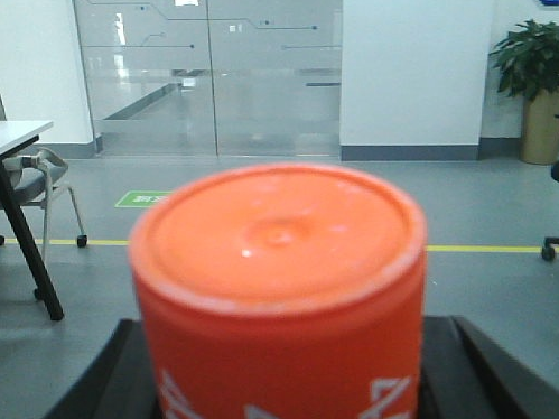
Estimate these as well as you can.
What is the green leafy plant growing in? a tan pot
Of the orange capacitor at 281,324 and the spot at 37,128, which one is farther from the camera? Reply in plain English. I'd go with the spot at 37,128.
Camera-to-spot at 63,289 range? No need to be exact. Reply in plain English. Maybe 7 ft.
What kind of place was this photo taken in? It looks like an indoor office or lab space with a grey floor and glass panels along the back.
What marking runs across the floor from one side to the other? a yellow line
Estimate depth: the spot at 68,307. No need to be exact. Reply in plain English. Close to 7 ft.
